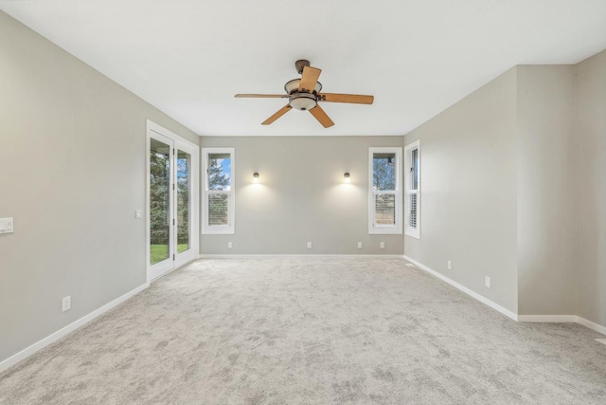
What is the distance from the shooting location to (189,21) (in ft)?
6.80

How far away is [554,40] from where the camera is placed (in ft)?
7.59

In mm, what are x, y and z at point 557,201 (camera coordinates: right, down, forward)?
(2617, -10, 2707)

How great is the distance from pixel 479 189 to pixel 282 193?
11.9ft

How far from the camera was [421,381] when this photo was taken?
1.82m

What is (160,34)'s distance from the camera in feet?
7.32

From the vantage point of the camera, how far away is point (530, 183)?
272 cm

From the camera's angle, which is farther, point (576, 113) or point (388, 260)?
point (388, 260)

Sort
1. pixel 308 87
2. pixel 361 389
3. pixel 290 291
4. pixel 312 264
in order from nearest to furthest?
pixel 361 389
pixel 308 87
pixel 290 291
pixel 312 264

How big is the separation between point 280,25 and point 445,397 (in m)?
2.89

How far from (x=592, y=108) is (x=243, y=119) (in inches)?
170

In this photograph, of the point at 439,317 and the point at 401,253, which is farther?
the point at 401,253

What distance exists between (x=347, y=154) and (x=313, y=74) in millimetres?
3701

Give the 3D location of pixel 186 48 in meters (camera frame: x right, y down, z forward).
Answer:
(-1.09, -1.43, 2.45)

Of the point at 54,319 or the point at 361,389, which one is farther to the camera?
the point at 54,319

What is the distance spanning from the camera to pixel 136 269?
3.56 meters

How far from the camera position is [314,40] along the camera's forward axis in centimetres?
230

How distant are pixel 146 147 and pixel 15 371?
273 centimetres

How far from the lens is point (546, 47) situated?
2.42 meters

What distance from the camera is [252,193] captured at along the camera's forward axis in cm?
577

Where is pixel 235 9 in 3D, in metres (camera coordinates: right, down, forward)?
(-0.50, -1.42, 1.94)

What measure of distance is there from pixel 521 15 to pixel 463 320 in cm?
276

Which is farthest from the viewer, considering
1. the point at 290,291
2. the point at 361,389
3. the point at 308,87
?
the point at 290,291
